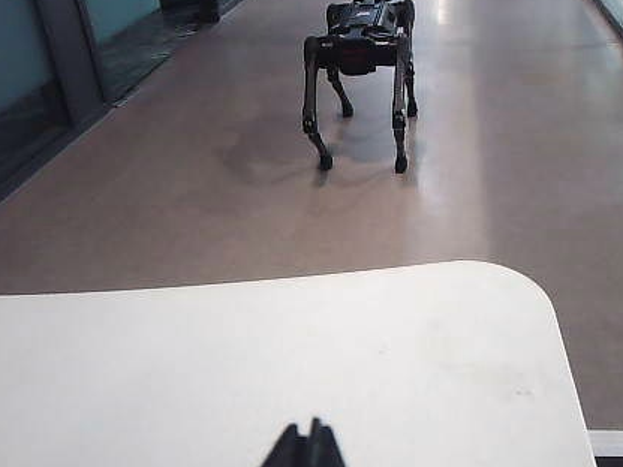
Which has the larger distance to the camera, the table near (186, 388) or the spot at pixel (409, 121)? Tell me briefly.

Farther: the spot at pixel (409, 121)

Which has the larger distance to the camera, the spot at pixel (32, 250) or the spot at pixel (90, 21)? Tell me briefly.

Farther: the spot at pixel (90, 21)

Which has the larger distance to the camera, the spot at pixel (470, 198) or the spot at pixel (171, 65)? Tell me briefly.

Farther: the spot at pixel (171, 65)

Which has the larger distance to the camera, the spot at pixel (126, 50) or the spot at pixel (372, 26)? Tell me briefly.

Farther: the spot at pixel (126, 50)

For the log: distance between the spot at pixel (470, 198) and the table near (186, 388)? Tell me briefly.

Roughly 1.48m in a straight line.

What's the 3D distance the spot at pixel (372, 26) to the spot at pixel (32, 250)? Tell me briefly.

Around 1.06m, point to point.

